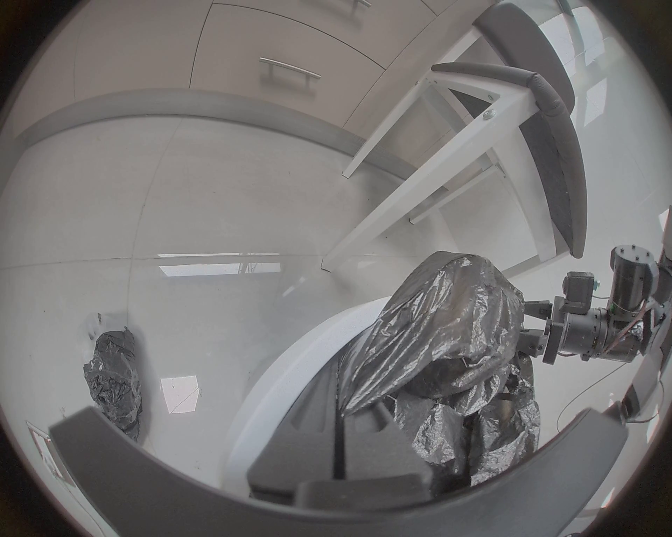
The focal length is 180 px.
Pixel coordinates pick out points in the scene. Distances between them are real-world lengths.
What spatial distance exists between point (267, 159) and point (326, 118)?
0.221m

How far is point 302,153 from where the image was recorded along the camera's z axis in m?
0.512

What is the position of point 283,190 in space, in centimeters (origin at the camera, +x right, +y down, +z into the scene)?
(-13.1, -19.5, 41.6)

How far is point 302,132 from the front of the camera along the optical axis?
528 mm

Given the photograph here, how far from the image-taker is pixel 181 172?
287 millimetres

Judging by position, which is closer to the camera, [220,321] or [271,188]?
[220,321]

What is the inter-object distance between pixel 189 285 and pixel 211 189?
0.208 meters

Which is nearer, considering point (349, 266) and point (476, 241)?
point (349, 266)

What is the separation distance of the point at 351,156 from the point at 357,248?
0.549 m

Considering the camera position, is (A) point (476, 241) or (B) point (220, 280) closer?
(B) point (220, 280)

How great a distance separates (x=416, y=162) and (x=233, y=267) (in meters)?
0.814

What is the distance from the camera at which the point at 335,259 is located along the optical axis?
1.162ft

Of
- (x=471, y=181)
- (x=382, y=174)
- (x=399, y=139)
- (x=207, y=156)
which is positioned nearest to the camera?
(x=207, y=156)

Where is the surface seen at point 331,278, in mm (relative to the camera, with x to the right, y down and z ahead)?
(-11, 22, 393)

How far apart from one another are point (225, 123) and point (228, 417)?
709mm

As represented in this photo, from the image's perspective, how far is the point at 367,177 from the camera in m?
0.655

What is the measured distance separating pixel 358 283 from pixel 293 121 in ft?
1.785

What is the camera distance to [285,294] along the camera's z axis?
32.6cm

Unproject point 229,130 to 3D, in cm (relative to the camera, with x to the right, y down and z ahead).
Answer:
(-31.0, -40.1, 39.4)

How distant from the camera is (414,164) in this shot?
69.9cm

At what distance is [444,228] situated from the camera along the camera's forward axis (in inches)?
36.44

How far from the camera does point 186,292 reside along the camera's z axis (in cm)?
23.5

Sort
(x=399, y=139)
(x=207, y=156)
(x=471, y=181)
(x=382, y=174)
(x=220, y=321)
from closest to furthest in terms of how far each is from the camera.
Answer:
(x=220, y=321) < (x=207, y=156) < (x=471, y=181) < (x=399, y=139) < (x=382, y=174)
